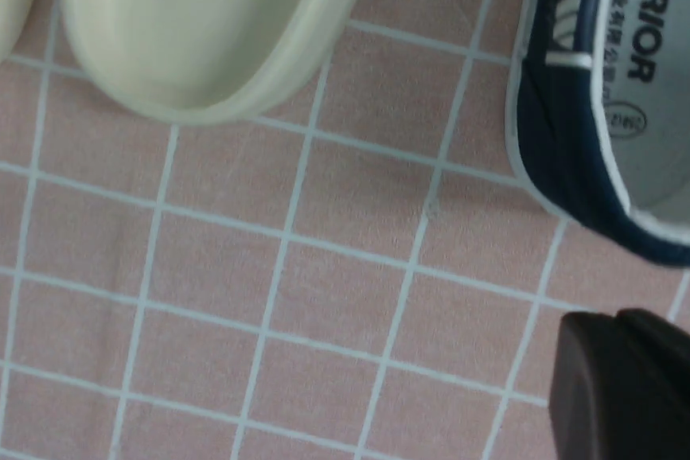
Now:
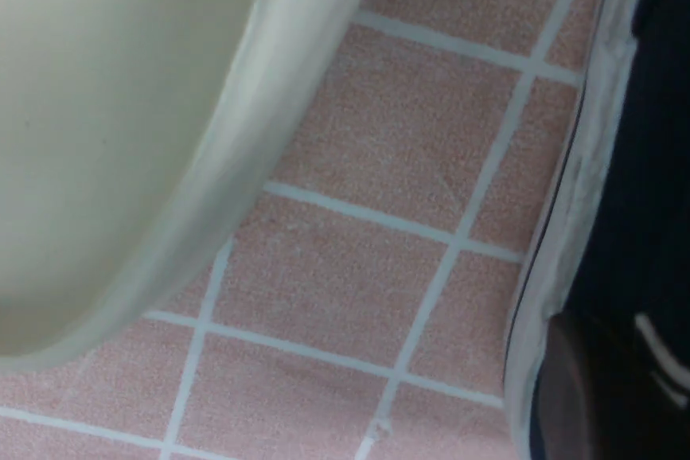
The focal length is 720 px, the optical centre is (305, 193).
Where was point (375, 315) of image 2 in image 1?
[423, 115]
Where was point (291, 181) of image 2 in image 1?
[365, 19]
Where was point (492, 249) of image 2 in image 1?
[493, 57]
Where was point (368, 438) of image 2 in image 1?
[424, 218]
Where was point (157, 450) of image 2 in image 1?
[278, 239]
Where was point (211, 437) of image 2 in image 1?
[315, 225]
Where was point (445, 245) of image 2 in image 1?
[464, 57]
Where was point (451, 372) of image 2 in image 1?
[477, 156]
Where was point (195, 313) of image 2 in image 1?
[305, 123]
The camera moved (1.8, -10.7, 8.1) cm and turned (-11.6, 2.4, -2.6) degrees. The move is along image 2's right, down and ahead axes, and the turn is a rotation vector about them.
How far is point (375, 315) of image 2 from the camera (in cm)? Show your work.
Same point in image 1: (423, 115)
Lens distortion: small
Without the rotation = (423, 115) rotated by (11.6, -2.4, 2.6) degrees = (403, -32)
Shift in y = -32 − 315 = -347 px
Pixels from centre = -32 − 193 = -225 px
Depth = (focal length × move down − pixels from centre × move ahead) ÷ shift = (720 × (-10.7) − (-225) × 8.1) ÷ (-347) = (-7704 − (-1822.5)) ÷ (-347) = -5881.5 ÷ (-347) = 16.9 cm
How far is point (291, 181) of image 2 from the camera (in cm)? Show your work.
Same point in image 1: (365, 19)
Lens distortion: small
Without the rotation = (365, 19) rotated by (11.6, -2.4, 2.6) degrees = (350, -142)
Shift in y = -142 − 181 = -323 px
Pixels from centre = -142 − 193 = -335 px
Depth = (focal length × move down − pixels from centre × move ahead) ÷ shift = (720 × (-10.7) − (-335) × 8.1) ÷ (-323) = (-7704 − (-2713.5)) ÷ (-323) = -4990.5 ÷ (-323) = 15.5 cm
